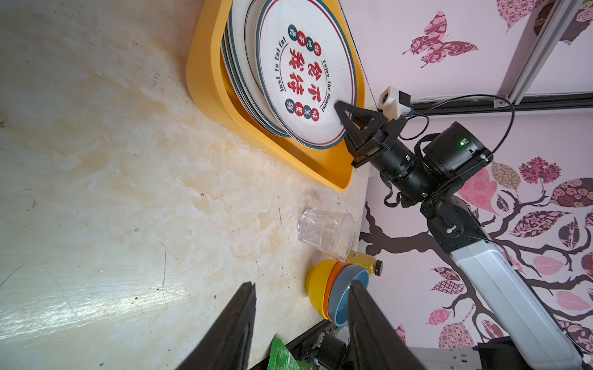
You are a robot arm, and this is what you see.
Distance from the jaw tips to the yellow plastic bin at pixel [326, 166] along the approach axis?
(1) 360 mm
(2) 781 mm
1
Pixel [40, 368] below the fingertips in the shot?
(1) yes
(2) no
1
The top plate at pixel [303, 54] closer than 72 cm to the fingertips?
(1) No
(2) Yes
2
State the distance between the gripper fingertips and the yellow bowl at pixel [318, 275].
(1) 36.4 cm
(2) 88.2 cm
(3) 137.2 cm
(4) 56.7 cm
1
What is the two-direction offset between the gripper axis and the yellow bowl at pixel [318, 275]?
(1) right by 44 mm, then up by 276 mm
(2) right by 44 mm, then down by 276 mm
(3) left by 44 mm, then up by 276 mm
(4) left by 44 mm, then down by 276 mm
2
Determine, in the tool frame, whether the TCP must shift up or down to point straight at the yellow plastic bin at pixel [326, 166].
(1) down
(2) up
1
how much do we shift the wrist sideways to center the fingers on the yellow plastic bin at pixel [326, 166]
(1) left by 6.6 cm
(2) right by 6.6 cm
2
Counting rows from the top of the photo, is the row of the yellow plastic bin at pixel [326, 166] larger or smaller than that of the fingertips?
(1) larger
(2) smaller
2
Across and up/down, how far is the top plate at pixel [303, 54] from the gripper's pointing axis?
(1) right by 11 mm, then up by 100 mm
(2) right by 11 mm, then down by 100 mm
1
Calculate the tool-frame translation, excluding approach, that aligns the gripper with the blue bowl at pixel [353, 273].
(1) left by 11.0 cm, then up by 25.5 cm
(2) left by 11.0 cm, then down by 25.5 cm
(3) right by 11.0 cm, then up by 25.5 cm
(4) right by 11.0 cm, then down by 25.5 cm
4
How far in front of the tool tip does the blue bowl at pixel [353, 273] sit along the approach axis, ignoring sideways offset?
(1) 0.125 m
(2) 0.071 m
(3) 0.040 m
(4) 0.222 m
4
